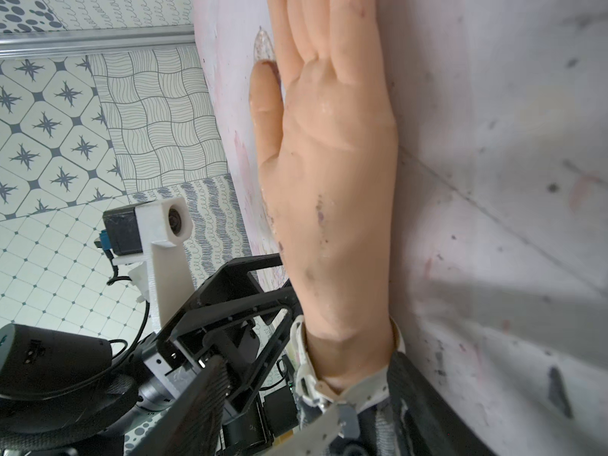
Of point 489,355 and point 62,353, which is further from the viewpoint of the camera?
point 62,353

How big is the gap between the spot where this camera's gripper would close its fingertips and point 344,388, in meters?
0.02

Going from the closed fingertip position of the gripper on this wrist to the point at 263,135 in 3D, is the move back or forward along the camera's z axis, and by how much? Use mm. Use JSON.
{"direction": "forward", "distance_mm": 41}

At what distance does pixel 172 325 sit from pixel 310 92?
0.17 metres

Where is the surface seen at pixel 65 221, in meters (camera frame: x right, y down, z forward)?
(-0.555, -0.014, 0.593)

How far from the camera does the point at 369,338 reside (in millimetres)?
106

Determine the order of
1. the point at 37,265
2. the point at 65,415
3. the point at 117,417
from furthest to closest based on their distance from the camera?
the point at 37,265
the point at 117,417
the point at 65,415

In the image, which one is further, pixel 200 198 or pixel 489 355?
pixel 200 198

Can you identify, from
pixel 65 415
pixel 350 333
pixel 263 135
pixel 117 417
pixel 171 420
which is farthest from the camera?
pixel 117 417

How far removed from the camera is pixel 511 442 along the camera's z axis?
0.285ft

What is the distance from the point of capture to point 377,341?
0.353ft

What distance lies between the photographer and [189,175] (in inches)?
26.73

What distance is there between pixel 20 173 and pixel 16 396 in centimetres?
65.9

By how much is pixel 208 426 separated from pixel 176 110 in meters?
0.74

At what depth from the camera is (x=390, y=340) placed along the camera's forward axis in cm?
11.4

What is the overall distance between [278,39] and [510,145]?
0.10 m

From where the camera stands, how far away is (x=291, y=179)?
107mm

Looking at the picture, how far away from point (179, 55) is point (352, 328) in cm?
79.3

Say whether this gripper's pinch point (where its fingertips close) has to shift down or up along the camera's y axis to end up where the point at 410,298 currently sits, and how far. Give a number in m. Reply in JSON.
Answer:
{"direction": "up", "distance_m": 0.019}

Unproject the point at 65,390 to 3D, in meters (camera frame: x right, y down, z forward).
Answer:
(-0.147, 0.093, 0.159)

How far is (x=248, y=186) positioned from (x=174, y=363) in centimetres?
33.1

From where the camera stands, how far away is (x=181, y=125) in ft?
2.18

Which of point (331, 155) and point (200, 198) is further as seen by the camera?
point (200, 198)

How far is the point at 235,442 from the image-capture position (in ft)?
1.33

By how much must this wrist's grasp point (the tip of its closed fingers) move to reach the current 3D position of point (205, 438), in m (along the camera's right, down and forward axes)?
(-0.031, 0.011, -0.016)

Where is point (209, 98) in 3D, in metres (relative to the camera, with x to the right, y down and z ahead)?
(-0.257, -0.328, 0.685)

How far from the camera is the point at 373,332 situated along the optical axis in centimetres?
10.6
